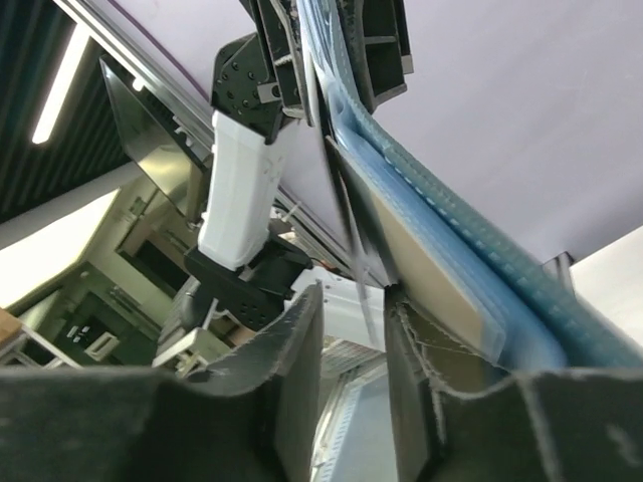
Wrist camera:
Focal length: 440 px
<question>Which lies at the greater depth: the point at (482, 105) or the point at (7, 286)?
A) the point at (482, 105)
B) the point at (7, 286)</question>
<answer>B) the point at (7, 286)</answer>
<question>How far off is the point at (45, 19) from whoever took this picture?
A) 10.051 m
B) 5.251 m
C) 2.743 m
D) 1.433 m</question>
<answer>C) 2.743 m</answer>
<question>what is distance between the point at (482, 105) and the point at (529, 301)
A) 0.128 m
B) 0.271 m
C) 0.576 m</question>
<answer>C) 0.576 m</answer>
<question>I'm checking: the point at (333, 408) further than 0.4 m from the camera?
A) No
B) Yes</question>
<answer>B) Yes</answer>
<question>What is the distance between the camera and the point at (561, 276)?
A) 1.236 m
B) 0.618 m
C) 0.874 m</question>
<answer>B) 0.618 m</answer>
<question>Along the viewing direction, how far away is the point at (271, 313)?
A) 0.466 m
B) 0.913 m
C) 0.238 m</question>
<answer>A) 0.466 m</answer>
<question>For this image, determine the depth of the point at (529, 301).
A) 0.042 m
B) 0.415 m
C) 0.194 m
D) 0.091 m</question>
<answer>D) 0.091 m</answer>
